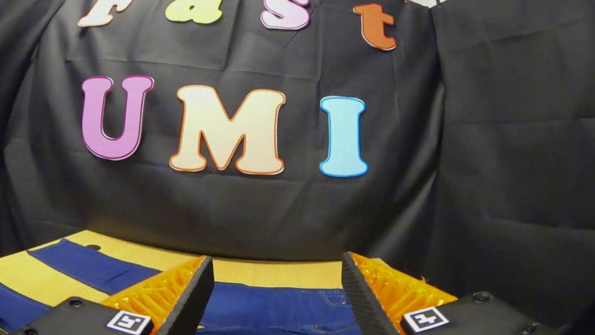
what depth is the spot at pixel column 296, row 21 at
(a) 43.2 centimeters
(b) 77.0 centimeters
b
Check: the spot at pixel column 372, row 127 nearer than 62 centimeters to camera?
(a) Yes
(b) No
b
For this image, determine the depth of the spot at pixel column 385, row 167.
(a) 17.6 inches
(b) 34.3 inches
b
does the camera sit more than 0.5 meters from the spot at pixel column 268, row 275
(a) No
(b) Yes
b
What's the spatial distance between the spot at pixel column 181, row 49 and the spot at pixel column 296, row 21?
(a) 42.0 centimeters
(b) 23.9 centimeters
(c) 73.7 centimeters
a
